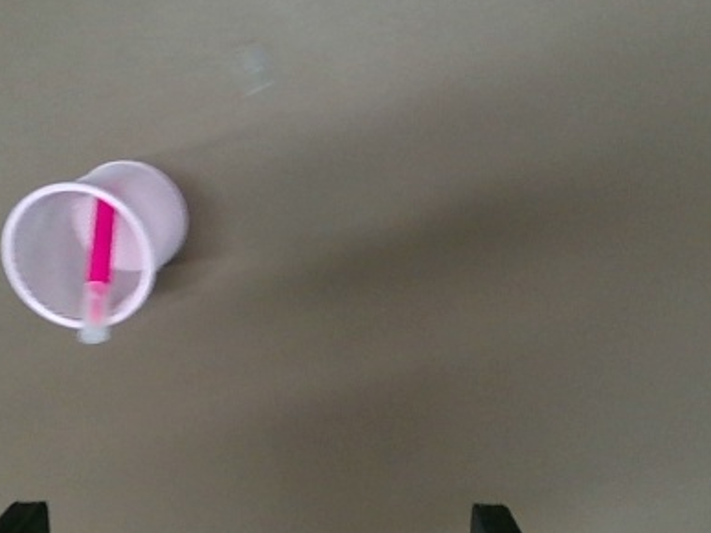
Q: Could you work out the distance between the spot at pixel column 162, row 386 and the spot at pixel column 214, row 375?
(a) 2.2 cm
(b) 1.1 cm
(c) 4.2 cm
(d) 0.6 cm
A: c
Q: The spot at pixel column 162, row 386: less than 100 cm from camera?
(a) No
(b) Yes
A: b
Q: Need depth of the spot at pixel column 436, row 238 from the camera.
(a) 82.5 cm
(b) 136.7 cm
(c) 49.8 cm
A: c
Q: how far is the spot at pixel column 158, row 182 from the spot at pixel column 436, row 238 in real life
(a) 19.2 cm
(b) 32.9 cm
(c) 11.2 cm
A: a
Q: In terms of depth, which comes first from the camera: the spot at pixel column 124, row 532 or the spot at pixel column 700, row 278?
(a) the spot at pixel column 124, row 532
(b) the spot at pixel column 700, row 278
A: b
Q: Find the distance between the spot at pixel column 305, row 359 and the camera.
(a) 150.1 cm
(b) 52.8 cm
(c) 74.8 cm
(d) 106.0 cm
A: b
